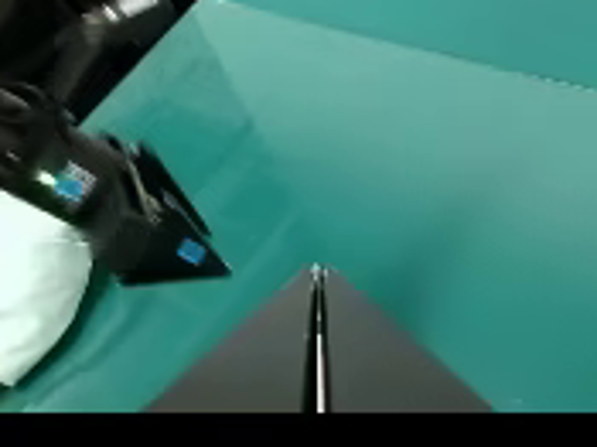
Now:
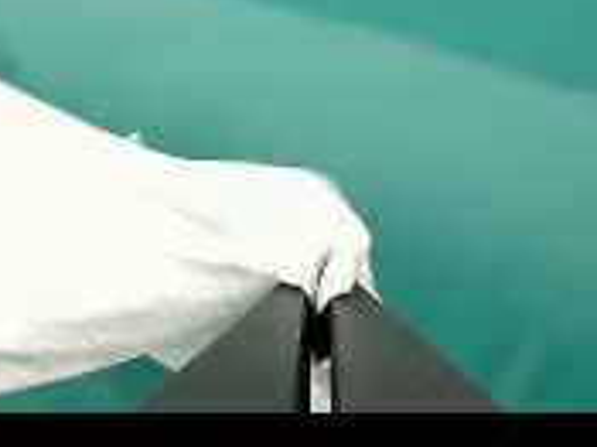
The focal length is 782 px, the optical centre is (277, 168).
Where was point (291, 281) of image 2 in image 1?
moved
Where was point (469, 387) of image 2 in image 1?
on the gripper
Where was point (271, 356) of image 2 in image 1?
on the gripper
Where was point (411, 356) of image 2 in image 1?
on the gripper
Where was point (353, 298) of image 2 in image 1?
on the gripper
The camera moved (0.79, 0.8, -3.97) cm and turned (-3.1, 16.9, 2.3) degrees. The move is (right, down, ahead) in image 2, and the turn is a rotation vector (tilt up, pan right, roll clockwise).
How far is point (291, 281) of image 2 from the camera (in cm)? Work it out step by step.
In image 1: it moved, so can't triangulate
Estimated depth ≈ 15.6 cm
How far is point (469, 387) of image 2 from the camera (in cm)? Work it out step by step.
In image 1: it moves with the camera, so can't triangulate
Estimated depth ≈ 11.1 cm
